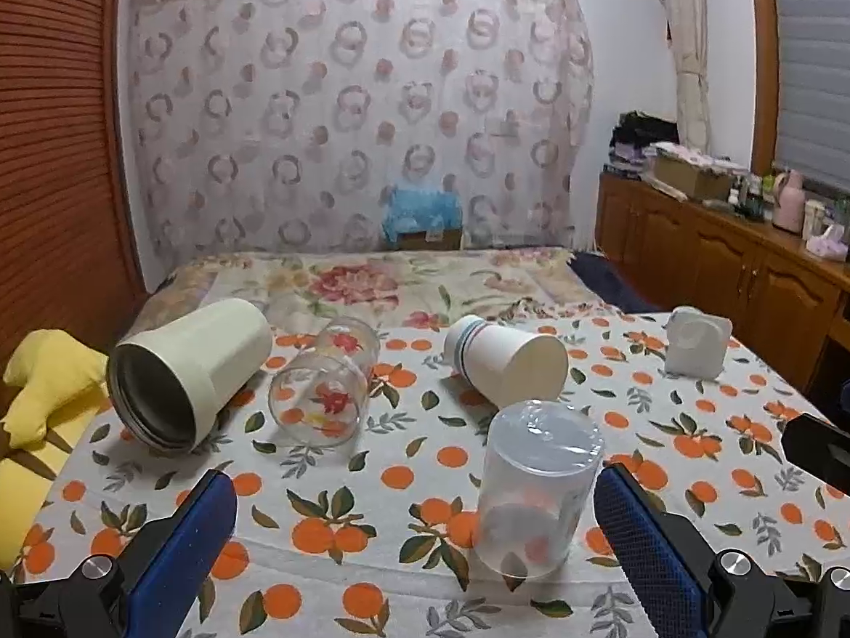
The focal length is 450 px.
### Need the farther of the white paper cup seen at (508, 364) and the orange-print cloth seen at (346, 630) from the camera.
I'd go with the white paper cup.

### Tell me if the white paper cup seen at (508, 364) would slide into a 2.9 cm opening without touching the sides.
no

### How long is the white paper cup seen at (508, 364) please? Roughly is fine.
close to 10 cm

